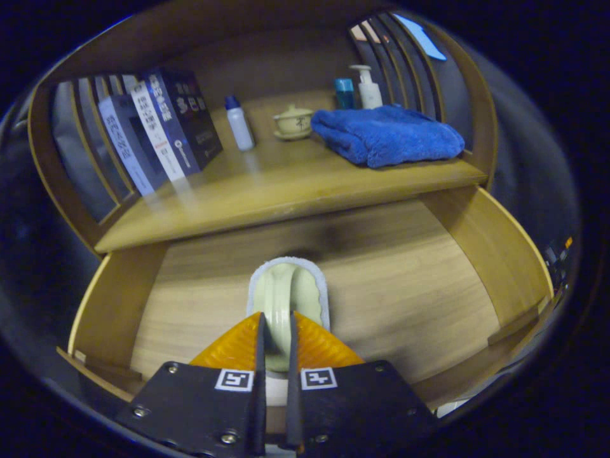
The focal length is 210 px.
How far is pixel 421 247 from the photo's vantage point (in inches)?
10.92

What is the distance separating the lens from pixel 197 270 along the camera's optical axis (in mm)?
299

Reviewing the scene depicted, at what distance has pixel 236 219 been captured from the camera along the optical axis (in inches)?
7.18

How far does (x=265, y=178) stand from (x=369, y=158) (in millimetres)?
125

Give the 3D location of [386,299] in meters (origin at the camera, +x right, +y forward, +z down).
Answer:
(0.099, 0.223, 0.094)

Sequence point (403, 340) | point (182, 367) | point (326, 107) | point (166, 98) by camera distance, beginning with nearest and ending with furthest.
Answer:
point (182, 367), point (403, 340), point (166, 98), point (326, 107)

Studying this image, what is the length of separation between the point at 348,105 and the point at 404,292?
0.41m

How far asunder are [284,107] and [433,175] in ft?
1.24

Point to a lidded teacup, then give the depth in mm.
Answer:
(293, 120), 335 mm

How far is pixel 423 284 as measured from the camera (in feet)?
0.75

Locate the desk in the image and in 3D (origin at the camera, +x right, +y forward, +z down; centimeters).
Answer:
(274, 191), at (-3.0, 20.9, -4.5)

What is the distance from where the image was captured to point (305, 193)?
19.5 centimetres

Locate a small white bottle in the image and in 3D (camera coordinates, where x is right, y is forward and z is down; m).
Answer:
[239, 124], at (-0.117, 0.334, -0.230)

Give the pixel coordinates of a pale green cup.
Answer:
(289, 289)

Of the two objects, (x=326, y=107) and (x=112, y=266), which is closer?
(x=112, y=266)

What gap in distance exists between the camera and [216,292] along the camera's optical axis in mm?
261

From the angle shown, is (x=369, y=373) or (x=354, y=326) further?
(x=354, y=326)

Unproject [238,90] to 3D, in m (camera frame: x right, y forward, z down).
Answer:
(-0.137, 0.357, -0.371)

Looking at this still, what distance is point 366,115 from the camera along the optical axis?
0.852 feet

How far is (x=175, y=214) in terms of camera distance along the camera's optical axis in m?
0.21

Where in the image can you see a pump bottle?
(368, 86)

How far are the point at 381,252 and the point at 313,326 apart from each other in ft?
0.65

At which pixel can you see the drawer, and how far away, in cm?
(389, 299), 22.3 cm
